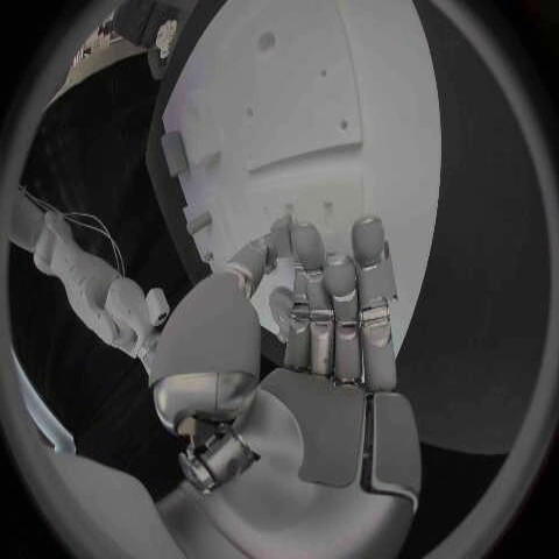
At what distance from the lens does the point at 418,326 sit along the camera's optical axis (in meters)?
0.115

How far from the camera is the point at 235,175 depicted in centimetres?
15.9

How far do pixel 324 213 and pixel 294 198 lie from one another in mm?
27

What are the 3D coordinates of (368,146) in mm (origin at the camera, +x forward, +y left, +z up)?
(80, -56, 69)

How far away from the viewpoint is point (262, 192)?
0.140 metres

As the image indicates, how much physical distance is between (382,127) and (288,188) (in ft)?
0.261

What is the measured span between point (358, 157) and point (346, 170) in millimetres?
11

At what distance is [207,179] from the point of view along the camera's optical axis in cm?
19.4

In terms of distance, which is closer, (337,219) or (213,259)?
(337,219)

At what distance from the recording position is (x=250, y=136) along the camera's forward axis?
11.7cm

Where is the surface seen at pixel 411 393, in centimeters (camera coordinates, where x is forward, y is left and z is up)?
(15.6, -18.0, -12.8)

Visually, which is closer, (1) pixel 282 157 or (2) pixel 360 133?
(2) pixel 360 133

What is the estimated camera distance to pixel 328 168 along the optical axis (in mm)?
103

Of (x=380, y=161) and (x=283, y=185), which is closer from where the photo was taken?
(x=380, y=161)

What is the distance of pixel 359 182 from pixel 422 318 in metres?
0.113

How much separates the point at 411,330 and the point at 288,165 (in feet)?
0.549

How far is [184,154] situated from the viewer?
0.637 feet

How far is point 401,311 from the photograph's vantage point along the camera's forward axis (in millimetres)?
117

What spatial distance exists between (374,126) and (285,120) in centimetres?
6.2

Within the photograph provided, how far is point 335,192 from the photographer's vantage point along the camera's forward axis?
0.103 meters

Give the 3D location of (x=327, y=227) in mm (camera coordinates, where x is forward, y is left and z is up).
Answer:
(119, -35, 32)

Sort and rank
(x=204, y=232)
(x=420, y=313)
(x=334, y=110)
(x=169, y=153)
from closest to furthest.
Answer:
(x=334, y=110), (x=420, y=313), (x=169, y=153), (x=204, y=232)

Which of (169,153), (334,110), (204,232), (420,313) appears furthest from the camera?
(204,232)
